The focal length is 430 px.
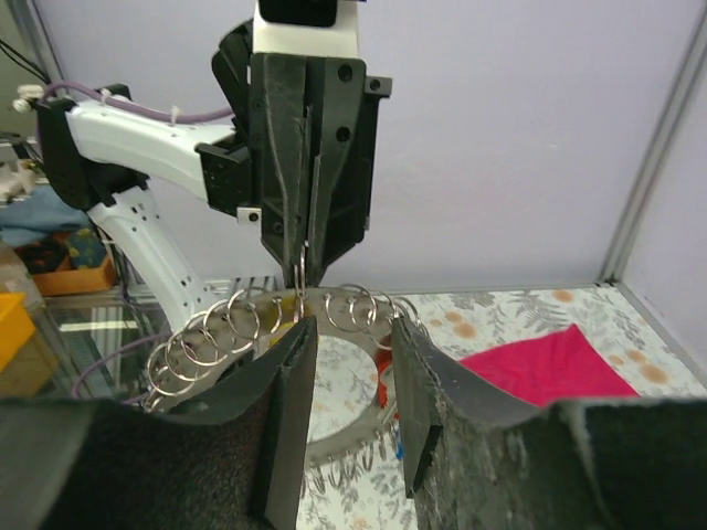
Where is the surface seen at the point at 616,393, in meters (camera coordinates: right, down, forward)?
(0.390, 0.186, 0.643)

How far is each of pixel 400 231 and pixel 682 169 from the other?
50.4 centimetres

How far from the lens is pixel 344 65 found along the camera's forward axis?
22.0 centimetres

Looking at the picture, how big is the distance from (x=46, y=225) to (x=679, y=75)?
1.259 meters

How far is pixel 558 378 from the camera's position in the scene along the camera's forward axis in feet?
2.191

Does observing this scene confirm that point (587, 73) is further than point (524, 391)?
Yes

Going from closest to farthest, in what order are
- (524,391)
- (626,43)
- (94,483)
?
(94,483), (524,391), (626,43)

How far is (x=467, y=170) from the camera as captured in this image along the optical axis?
0.799 metres

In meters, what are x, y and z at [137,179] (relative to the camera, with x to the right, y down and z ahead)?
(-0.262, -0.108, 0.511)

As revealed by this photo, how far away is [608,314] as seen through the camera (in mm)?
815

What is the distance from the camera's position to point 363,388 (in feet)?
2.207

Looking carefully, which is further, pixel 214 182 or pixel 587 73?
pixel 587 73

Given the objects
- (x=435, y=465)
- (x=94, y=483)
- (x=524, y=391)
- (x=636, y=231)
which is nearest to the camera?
(x=94, y=483)

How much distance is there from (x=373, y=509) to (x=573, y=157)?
0.683 metres

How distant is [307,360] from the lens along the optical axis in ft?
0.380

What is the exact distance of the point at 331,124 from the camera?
0.215 m

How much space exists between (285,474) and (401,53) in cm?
71.6

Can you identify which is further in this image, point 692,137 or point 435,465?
point 692,137

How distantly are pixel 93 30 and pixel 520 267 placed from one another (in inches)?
34.56

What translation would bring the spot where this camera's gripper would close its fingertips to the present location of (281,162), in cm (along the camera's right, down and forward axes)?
(-3.6, -7.0, 5.7)

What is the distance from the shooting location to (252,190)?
259 mm

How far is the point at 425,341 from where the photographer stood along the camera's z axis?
4.53 inches

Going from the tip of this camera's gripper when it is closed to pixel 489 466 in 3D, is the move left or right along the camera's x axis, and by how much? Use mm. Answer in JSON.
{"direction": "right", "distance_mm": 16}

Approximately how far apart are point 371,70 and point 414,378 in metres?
0.694

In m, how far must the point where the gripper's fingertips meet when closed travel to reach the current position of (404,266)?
0.774

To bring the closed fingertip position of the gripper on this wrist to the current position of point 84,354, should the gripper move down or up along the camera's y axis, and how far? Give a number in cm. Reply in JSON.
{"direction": "down", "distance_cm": 12.7}

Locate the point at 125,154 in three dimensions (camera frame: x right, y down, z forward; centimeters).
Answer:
(-22.6, -11.3, 41.8)
